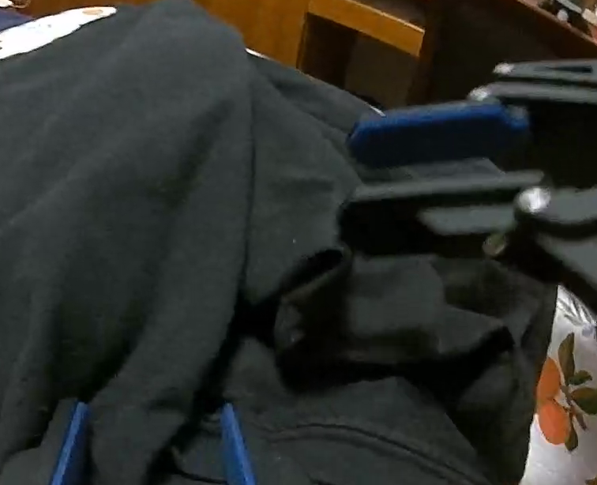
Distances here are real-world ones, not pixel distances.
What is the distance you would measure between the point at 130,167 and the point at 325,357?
0.265ft

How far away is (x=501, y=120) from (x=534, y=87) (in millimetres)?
23

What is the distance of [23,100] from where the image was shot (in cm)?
17.9

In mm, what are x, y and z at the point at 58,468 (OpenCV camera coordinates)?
(-43, 42, 76)

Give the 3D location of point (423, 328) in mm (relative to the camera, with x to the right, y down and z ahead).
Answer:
(38, 24, 142)

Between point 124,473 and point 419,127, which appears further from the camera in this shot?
point 419,127

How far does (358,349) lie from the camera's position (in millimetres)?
138

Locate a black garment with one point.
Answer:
[41,210]

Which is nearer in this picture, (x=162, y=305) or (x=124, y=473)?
(x=124, y=473)

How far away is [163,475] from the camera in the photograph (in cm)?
10.6

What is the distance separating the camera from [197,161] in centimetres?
15.5

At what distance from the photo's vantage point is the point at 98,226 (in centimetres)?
12.8

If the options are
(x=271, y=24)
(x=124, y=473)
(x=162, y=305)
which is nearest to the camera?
(x=124, y=473)

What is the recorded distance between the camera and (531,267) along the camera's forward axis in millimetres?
97

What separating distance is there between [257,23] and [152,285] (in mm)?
1241

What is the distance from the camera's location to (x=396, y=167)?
0.499 feet

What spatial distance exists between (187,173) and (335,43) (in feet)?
4.218

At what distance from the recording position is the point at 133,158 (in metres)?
0.145
